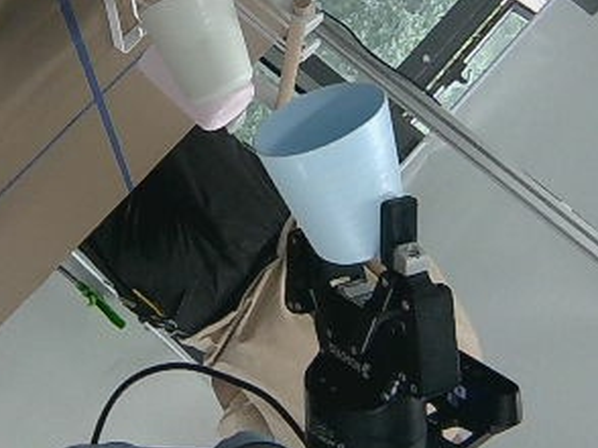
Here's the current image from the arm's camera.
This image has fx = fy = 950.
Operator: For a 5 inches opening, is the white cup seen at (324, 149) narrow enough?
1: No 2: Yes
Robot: 2
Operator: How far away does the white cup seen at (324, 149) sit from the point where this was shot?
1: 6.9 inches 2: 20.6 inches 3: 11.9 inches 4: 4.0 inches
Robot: 2
